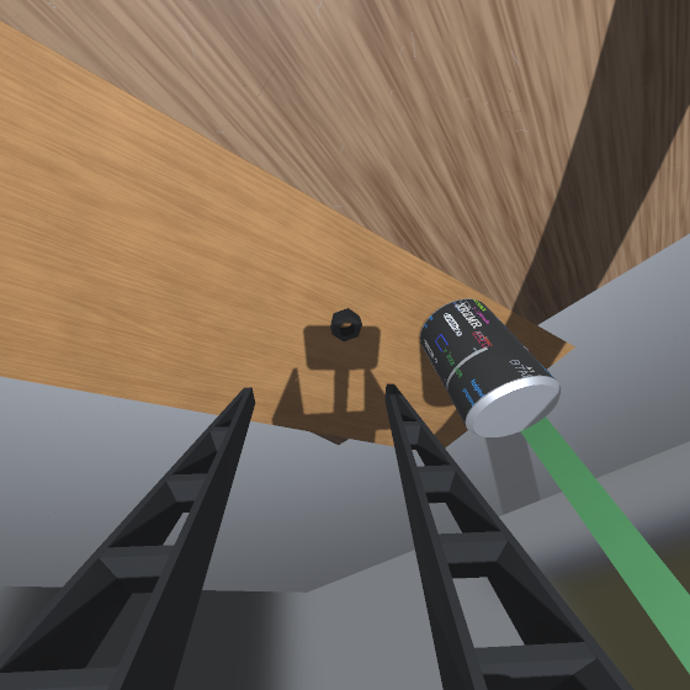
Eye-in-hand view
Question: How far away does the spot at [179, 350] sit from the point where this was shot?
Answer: Somewhere near 26.9cm.

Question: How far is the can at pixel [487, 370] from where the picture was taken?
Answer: The camera is 21.6cm from the can at pixel [487, 370].

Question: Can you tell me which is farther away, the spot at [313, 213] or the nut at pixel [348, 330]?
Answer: The nut at pixel [348, 330] is the farther one.

